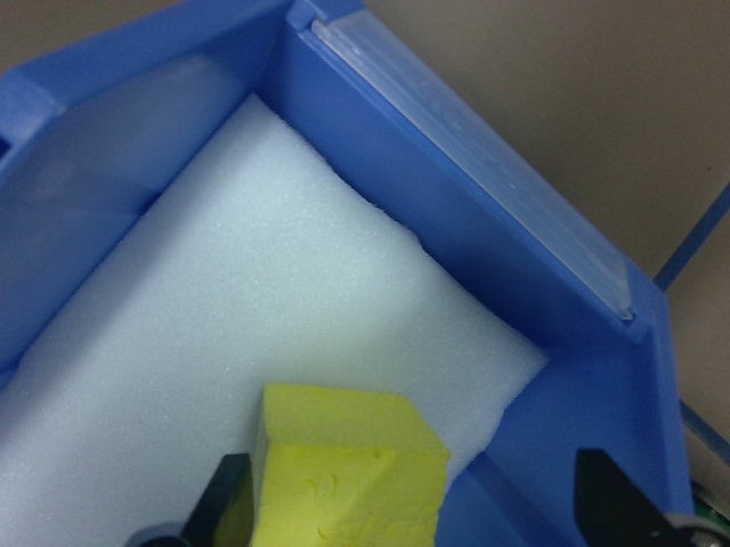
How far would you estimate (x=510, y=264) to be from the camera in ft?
0.679

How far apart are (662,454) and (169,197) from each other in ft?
0.637

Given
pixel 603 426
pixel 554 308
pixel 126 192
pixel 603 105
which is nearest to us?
pixel 126 192

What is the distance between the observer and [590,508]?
0.130 m

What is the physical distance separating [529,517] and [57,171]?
18.7 cm

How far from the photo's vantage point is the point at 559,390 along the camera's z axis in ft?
0.713

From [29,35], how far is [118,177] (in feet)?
0.391

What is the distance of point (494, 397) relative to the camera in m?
0.233

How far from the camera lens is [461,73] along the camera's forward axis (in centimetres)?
25.4

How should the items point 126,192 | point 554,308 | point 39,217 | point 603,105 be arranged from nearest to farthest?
point 39,217 < point 126,192 < point 554,308 < point 603,105

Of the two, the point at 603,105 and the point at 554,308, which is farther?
the point at 603,105

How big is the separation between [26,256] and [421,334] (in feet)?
0.482

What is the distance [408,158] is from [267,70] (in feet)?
0.206

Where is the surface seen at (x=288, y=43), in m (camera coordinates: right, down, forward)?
(-0.028, -0.079, 0.181)

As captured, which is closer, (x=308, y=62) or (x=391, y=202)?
(x=308, y=62)

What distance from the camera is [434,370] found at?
0.230m

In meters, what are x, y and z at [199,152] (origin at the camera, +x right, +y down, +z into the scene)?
(-0.066, -0.048, 0.205)

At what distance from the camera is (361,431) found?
0.595ft

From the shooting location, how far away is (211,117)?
0.188 m

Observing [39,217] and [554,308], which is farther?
[554,308]

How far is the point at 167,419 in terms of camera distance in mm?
212

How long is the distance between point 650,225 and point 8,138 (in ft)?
0.921

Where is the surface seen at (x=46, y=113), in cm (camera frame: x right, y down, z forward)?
(-6.4, -3.2, 10.4)
